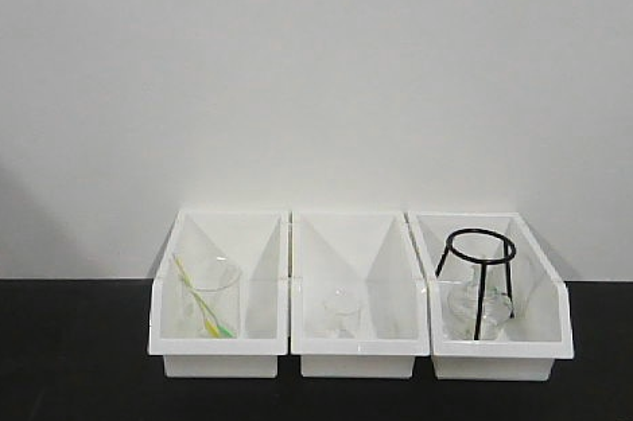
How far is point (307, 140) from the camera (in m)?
0.881
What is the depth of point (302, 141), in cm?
88.3
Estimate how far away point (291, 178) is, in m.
0.901
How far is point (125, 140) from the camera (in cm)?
87.7
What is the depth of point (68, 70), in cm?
84.6
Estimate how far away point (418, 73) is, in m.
0.842
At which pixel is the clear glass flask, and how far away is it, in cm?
(462, 316), 84.4 cm
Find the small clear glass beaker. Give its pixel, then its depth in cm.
(341, 315), 87.3 cm
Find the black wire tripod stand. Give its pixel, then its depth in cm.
(476, 229), 91.1 cm
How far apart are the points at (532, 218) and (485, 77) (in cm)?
21.8
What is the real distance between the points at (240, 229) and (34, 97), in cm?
32.1
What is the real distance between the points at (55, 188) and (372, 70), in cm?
45.6
